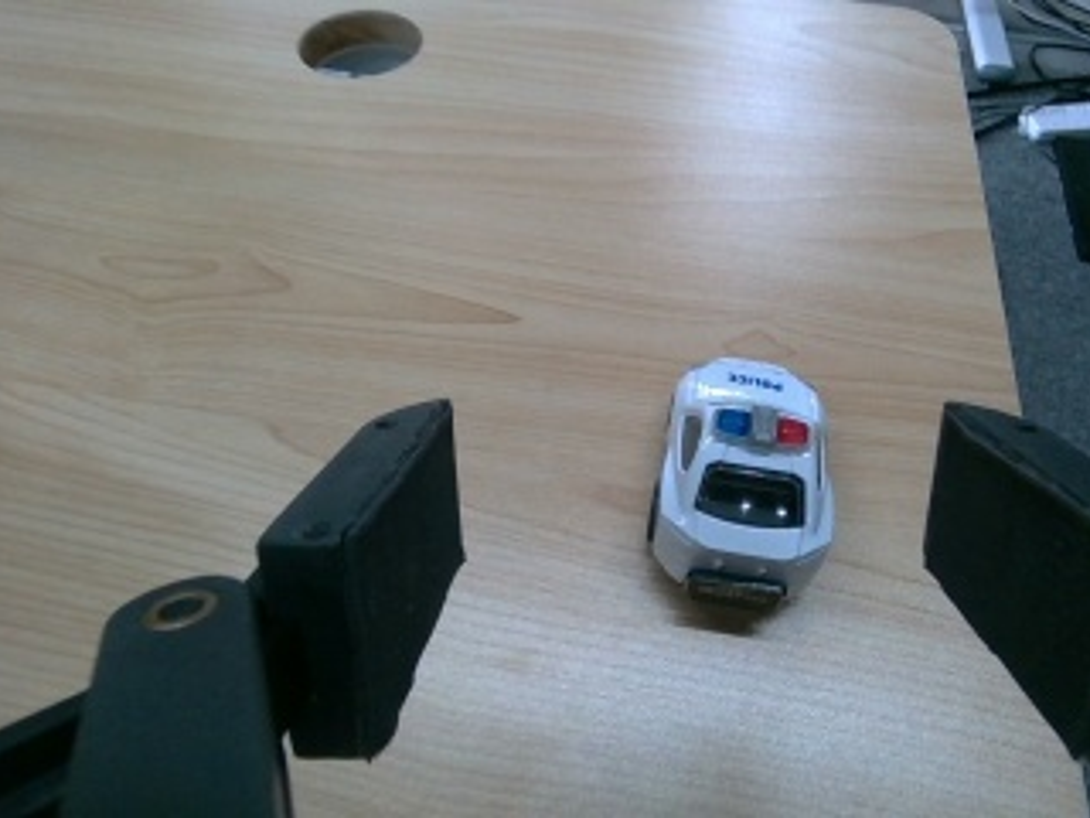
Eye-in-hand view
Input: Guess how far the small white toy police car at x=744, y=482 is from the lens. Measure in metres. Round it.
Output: 0.17 m.
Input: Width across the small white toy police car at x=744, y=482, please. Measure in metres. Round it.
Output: Somewhere near 0.04 m.
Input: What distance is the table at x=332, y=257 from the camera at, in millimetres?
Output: Approximately 237 mm.
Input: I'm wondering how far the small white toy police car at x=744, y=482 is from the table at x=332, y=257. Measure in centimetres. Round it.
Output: Just about 15 cm.
